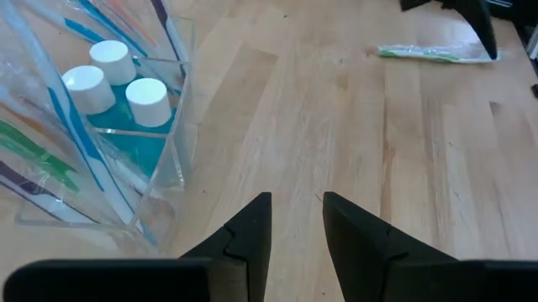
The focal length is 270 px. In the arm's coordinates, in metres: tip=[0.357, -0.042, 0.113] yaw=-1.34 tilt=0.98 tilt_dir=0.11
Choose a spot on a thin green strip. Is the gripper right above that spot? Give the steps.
Thin green strip: pixel (428, 56)
Where the gripper would land: (257, 268)
Gap right in the picture ≈ 0.232 m
Gap up in the picture ≈ 0.285 m
Picture right, in the arm's axes = (cos(yaw), sin(yaw)) = (cos(-1.34), sin(-1.34)) = (0.229, -0.973)
Picture up, in the arm's axes = (-sin(yaw), cos(yaw)) = (0.973, 0.229)
Move = gap right × picture right + gap up × picture up = 0.232 × (0.229, -0.973) + 0.285 × (0.973, 0.229) = (0.330, -0.160) m
New position = tip + move = (0.357, -0.042) + (0.330, -0.160) = (0.687, -0.202) m
Length of the move = √(0.330² + (-0.160)²) = 0.367 m
Lined up (within 0.02 m)? 0.367 ≥ 0.02, so no
